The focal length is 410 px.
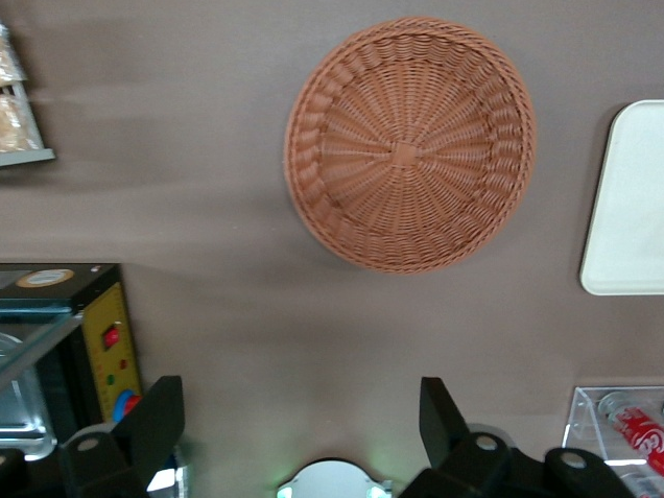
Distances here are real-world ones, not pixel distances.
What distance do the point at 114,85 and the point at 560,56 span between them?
0.547 meters

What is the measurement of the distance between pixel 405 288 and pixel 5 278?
528 millimetres

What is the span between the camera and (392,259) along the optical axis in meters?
0.530

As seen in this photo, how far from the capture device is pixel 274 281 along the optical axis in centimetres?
58.4

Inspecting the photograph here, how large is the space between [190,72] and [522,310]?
0.562 metres

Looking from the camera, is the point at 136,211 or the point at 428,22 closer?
the point at 428,22

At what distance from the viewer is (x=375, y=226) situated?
54.5cm

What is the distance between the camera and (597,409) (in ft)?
2.106

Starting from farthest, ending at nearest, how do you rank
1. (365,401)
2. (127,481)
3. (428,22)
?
1. (365,401)
2. (428,22)
3. (127,481)

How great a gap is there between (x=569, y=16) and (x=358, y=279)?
414mm

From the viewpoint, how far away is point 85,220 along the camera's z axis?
55.5 cm

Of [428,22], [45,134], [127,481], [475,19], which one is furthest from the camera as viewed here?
[45,134]

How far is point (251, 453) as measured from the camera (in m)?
0.686

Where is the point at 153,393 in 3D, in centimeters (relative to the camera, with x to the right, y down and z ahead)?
(-5.8, 4.7, 13.2)

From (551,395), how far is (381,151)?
48.4cm

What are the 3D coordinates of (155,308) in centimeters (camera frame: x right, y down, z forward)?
(-26.2, 8.8, 59.8)

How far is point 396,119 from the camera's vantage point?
50.5 cm

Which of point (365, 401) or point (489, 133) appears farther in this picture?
point (365, 401)

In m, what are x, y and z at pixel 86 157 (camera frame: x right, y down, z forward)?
(-0.320, -0.120, 0.528)

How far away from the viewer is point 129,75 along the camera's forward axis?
49.7cm

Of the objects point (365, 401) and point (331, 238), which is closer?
point (331, 238)

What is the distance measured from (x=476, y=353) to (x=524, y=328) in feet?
0.266

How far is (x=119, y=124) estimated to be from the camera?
515 millimetres
